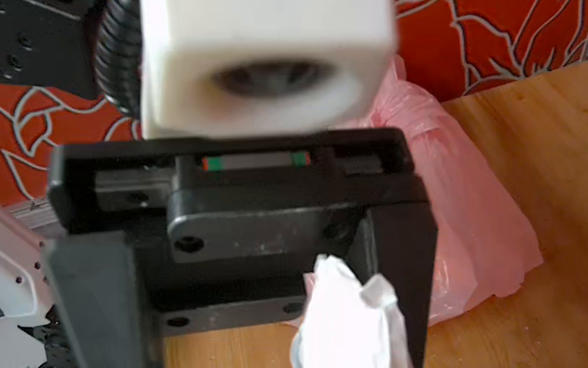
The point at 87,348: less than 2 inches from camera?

no

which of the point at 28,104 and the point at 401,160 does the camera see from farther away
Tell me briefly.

Looks like the point at 28,104.

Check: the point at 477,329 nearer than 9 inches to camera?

no

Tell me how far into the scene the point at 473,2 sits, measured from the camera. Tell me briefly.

28.4 inches from the camera.

